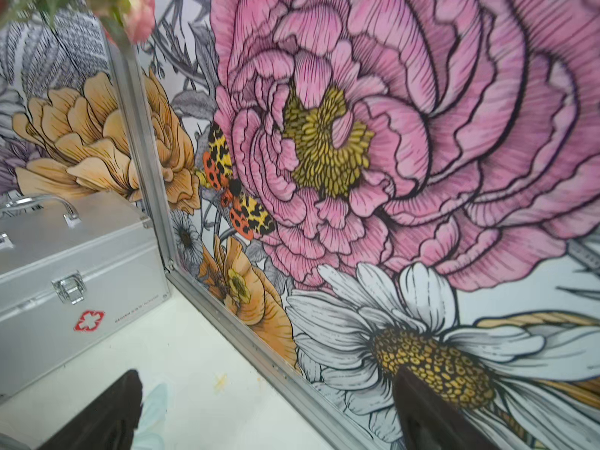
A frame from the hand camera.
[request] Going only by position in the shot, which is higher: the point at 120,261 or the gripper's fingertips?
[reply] the point at 120,261
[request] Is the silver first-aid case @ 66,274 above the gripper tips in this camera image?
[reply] yes
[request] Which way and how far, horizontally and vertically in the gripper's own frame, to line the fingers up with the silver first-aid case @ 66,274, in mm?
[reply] left: 265 mm, down: 102 mm
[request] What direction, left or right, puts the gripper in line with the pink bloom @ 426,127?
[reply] right
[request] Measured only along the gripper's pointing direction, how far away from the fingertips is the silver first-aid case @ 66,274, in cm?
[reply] roughly 21.0 cm
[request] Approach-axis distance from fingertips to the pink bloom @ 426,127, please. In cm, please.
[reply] roughly 12.3 cm
